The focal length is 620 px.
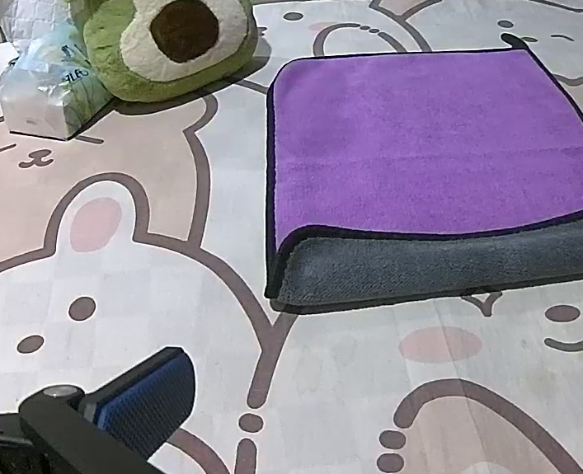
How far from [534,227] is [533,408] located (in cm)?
14.6

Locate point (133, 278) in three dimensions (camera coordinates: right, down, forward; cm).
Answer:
(-11.3, 3.0, 43.1)

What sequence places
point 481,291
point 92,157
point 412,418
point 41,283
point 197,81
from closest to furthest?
point 412,418, point 481,291, point 41,283, point 92,157, point 197,81

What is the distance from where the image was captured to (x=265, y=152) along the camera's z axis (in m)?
0.528

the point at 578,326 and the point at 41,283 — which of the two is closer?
the point at 578,326

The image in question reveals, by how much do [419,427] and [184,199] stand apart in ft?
0.855

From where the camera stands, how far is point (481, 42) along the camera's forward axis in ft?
2.141

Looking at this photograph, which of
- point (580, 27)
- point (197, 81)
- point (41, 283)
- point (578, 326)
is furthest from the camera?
point (580, 27)

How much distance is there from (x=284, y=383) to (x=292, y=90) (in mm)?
324

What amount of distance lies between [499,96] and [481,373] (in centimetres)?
31.9

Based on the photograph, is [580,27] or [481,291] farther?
[580,27]

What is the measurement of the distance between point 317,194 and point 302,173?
29 mm

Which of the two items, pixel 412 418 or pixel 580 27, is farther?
pixel 580 27

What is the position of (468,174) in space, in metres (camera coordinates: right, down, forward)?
(0.141, -0.050, 0.476)

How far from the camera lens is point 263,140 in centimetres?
53.9

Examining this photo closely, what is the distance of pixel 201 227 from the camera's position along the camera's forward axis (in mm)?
462

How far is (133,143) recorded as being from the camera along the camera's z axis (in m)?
0.554

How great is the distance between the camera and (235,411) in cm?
34.6

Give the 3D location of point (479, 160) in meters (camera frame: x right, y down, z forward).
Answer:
(0.154, -0.063, 0.487)

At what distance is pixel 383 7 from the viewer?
73.4 centimetres

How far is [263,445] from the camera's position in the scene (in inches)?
12.92

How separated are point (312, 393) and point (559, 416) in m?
0.144

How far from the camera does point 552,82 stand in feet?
1.892
